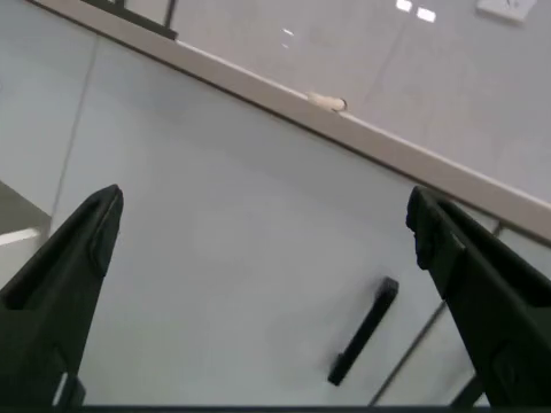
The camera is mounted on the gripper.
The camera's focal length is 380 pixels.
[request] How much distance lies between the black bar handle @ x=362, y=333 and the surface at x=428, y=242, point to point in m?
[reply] 0.199 metres.
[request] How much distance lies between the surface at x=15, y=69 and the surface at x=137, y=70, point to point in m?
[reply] 0.177 metres.
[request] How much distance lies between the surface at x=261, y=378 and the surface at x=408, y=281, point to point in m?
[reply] 0.168 metres.
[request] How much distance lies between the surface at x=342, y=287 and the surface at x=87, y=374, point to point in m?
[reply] 0.342 metres.
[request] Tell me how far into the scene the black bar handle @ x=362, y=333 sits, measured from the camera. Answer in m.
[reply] 0.296 metres.
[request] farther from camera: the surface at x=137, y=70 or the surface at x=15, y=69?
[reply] The surface at x=15, y=69.
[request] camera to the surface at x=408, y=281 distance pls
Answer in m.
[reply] 0.301 metres.
